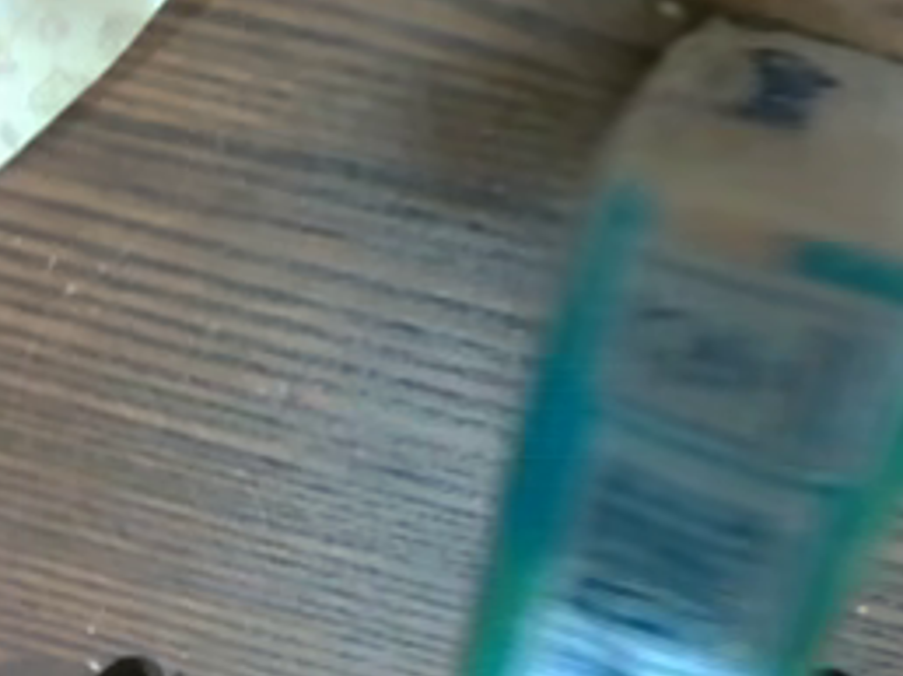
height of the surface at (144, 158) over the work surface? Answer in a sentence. Relative to the work surface, the height of the surface at (144, 158) is 0 mm.
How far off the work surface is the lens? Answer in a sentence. The lens's height over the work surface is 117 mm.
